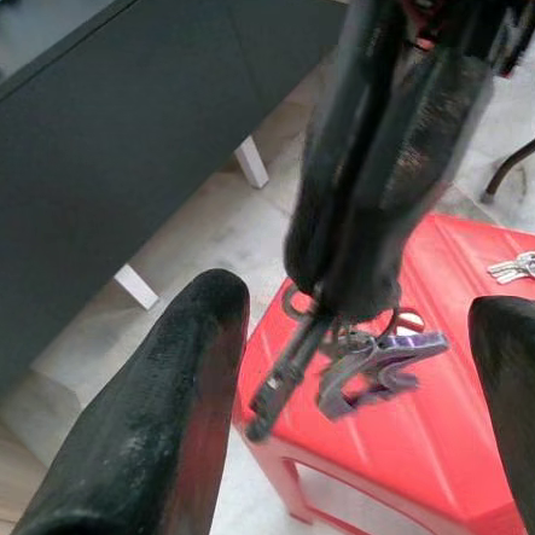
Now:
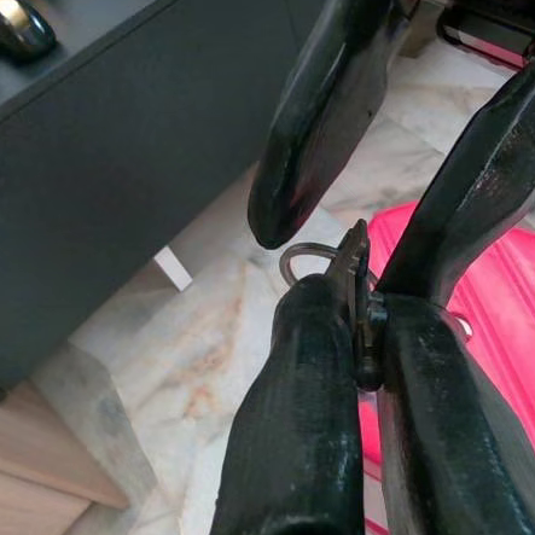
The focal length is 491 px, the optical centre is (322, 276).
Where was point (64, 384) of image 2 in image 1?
[31, 414]
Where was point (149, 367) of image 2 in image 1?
hidden
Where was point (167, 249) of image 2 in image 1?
[127, 267]
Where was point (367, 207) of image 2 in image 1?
hidden
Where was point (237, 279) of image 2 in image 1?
hidden
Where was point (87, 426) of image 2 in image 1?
hidden
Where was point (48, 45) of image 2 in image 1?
out of view
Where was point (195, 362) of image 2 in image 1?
hidden
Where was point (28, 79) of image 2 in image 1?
out of view
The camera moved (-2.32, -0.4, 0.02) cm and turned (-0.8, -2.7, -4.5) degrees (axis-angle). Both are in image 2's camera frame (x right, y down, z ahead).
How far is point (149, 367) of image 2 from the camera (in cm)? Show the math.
In image 1: hidden, so can't triangulate
Depth by eye: about 97.2 cm
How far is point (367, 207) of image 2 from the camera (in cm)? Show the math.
In image 1: hidden, so can't triangulate
Depth by eye: about 109.9 cm
